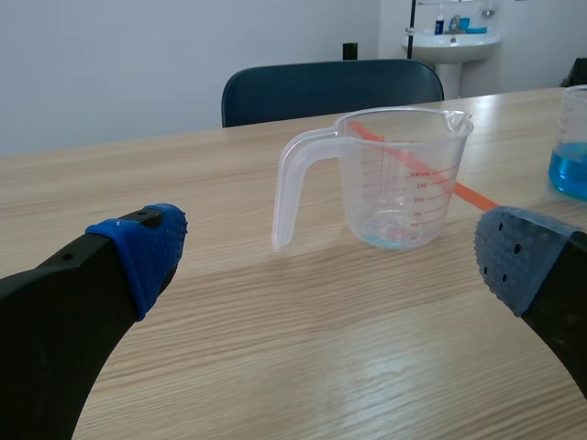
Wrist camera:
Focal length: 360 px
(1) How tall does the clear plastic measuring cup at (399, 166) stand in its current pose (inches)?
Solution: 3.3
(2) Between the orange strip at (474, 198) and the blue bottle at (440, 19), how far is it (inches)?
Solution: 88.4
